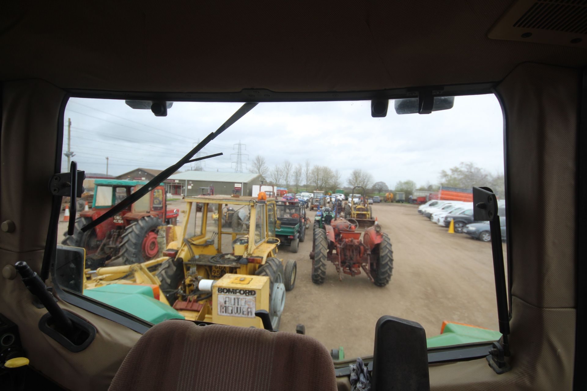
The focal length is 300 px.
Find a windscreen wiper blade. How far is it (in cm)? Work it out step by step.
Position in the image: (171, 169)
Edges: (81, 231), (256, 104)
Span in the image = sqrt((256 - 81)**2 + (231 - 104)**2) = 216 px
True span ~ 55.7 cm
Distance from the camera = focal length * true span / span in the image = 300 * 55.7 / 216 = 77.4 cm
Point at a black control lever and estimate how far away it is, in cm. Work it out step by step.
Position in the image: (44, 296)
Edges: (17, 262), (72, 334)
Span in the image = sqrt((72 - 17)**2 + (334 - 262)**2) = 91 px
True span ~ 20.8 cm
Distance from the camera = focal length * true span / span in the image = 300 * 20.8 / 91 = 68.6 cm
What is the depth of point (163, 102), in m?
0.876
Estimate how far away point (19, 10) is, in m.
0.561
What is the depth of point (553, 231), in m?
0.603
